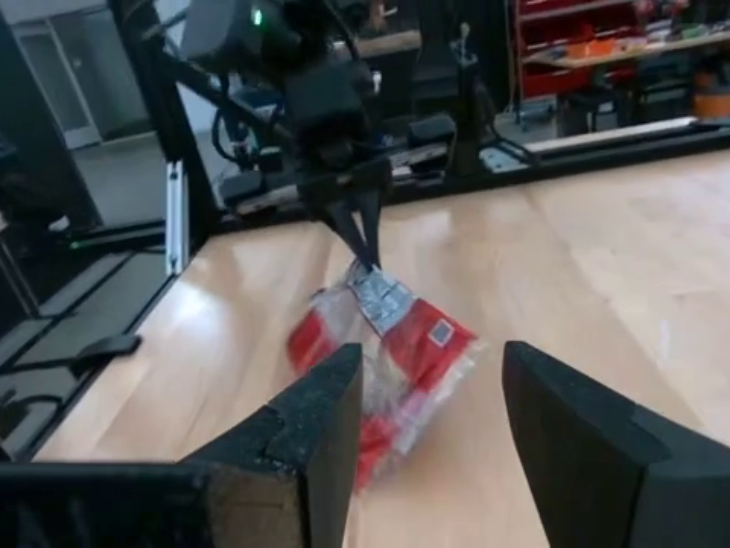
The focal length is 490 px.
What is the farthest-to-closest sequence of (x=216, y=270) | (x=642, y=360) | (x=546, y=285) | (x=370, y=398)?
(x=216, y=270)
(x=546, y=285)
(x=642, y=360)
(x=370, y=398)

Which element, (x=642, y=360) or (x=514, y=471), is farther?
(x=642, y=360)

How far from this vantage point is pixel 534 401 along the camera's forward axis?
0.285 feet

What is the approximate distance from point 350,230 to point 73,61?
466.1 centimetres

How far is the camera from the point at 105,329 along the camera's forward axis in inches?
18.66

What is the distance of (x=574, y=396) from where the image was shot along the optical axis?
76mm

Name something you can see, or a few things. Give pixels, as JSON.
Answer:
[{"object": "held bag", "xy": [382, 366]}]

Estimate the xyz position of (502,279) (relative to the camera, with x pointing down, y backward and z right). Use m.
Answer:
(0.005, -0.418, 0.118)

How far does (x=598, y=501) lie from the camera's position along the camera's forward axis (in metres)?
0.07

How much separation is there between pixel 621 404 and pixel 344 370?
0.04 m

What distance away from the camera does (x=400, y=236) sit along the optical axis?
0.54m

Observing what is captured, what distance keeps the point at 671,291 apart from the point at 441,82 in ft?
1.16

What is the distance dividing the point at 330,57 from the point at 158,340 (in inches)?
11.03

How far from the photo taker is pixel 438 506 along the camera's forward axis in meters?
0.24

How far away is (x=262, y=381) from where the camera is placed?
35.8 cm

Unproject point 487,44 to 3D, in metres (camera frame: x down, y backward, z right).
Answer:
(-1.791, -3.822, 0.961)

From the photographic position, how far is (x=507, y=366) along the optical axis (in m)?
0.10

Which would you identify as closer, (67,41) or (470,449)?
(470,449)
